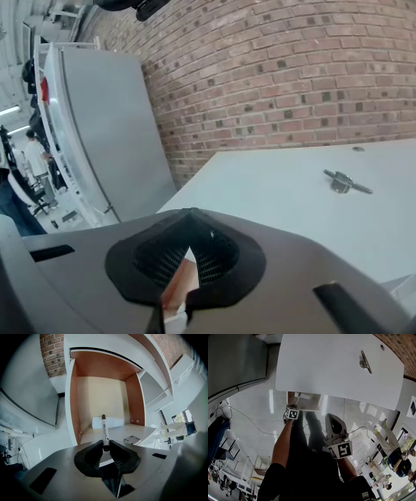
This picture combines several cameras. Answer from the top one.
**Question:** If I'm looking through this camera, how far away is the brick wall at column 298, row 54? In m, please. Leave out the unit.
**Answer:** 0.41

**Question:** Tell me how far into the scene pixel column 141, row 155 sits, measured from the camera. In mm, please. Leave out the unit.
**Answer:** 743

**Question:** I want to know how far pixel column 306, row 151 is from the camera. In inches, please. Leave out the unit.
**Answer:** 22

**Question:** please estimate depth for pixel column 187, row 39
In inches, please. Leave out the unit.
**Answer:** 21

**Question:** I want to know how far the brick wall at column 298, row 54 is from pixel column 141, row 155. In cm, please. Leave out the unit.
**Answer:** 98

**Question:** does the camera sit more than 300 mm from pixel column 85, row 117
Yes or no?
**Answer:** yes

